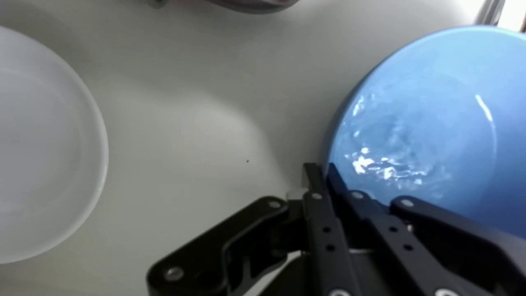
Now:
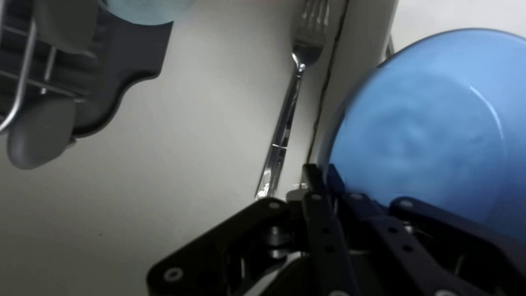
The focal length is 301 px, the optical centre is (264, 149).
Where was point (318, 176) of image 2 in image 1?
on the gripper
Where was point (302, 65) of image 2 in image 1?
out of view
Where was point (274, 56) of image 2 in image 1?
out of view
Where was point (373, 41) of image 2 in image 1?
out of view
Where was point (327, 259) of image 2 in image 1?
on the gripper
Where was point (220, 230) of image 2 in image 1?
on the gripper
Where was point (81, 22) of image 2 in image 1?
out of view
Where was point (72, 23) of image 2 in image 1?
out of view
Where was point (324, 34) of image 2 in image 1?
out of view
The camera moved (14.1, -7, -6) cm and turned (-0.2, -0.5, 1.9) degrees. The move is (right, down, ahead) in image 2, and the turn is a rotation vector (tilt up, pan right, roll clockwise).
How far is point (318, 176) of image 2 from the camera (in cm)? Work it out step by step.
In image 1: it moves with the camera, so can't triangulate
Estimated depth ≈ 15.0 cm
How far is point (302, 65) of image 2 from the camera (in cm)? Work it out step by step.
In image 1: out of view, so can't triangulate
Estimated depth ≈ 26.7 cm
